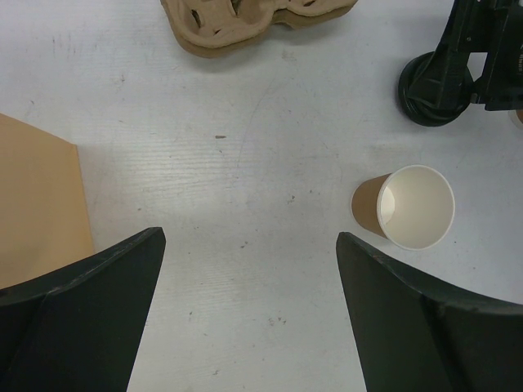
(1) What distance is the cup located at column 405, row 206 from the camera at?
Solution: 40.4 centimeters
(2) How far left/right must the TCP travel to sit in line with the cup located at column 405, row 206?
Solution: right: 18.6 centimeters
